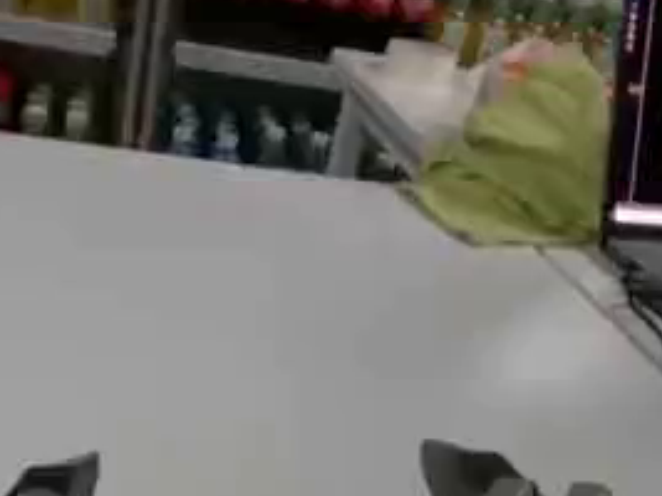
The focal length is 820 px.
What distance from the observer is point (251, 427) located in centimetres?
36.7

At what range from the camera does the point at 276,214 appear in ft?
2.00

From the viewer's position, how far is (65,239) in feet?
1.61

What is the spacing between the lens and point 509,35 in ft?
4.92

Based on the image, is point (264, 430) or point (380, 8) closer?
point (264, 430)

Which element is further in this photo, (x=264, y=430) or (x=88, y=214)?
(x=88, y=214)

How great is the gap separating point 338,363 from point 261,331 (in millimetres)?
46

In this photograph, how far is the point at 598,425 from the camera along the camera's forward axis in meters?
0.45

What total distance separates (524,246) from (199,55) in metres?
0.83

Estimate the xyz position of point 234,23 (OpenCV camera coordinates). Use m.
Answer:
(-0.168, -0.379, 1.407)

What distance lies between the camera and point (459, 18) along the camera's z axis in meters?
1.47

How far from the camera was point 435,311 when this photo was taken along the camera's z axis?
524 mm

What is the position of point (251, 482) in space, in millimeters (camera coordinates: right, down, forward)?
(-33, 97, 333)

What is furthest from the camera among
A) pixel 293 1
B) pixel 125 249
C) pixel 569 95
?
pixel 293 1

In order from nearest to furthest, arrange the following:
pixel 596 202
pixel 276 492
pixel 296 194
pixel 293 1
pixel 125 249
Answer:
pixel 276 492 → pixel 125 249 → pixel 296 194 → pixel 596 202 → pixel 293 1

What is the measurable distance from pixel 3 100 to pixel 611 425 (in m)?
1.18

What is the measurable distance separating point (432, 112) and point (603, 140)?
28.3cm

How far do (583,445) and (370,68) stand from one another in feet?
2.79

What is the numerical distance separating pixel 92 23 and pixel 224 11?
220 millimetres

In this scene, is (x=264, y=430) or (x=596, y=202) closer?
(x=264, y=430)

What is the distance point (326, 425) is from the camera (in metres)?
0.38

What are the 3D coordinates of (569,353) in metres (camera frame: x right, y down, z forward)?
(0.144, 0.065, 0.517)

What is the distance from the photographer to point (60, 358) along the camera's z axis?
0.38 meters
